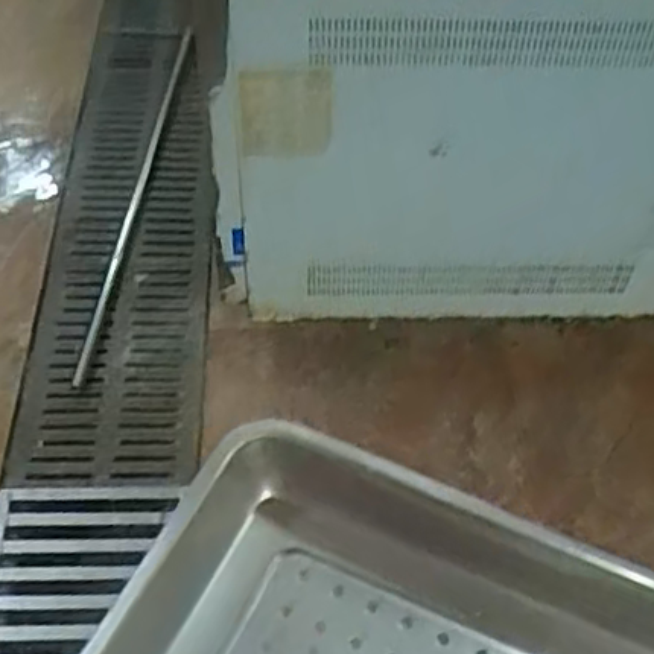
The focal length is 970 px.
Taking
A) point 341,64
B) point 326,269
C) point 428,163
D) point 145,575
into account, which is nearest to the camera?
point 145,575

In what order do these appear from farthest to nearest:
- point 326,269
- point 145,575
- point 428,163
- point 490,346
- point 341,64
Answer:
point 490,346
point 326,269
point 428,163
point 341,64
point 145,575

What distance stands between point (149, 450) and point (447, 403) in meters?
0.534

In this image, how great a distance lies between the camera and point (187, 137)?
2108 mm

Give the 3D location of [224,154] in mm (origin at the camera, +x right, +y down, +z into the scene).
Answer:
(-148, -249, 1398)

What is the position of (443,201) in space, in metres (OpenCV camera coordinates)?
(0.178, -0.193, 1.482)

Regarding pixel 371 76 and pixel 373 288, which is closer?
pixel 371 76

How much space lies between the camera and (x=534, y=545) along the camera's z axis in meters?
0.587

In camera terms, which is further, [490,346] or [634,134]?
[490,346]

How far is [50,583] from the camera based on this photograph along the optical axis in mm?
1509

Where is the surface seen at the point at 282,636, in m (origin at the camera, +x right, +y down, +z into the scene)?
(-0.027, 0.184, 0.582)

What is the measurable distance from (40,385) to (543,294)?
0.899 metres

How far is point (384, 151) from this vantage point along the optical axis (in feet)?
4.582

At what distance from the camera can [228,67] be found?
1285mm

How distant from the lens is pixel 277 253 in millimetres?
1554

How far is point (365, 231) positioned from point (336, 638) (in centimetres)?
99.8

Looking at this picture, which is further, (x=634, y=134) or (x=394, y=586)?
(x=634, y=134)

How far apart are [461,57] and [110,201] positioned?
1.023 meters

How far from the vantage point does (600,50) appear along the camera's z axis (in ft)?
4.165

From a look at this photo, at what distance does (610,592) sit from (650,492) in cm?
115.0

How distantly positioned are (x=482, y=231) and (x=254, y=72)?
46.0cm

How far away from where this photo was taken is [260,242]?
5.047ft

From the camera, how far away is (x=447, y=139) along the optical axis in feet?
4.531
